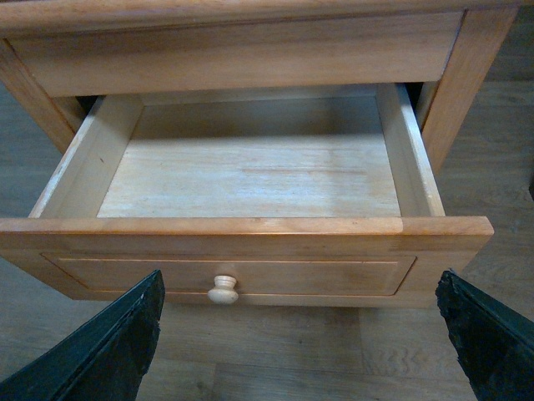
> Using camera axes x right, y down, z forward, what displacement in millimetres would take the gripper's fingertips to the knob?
(-43, 49, 163)
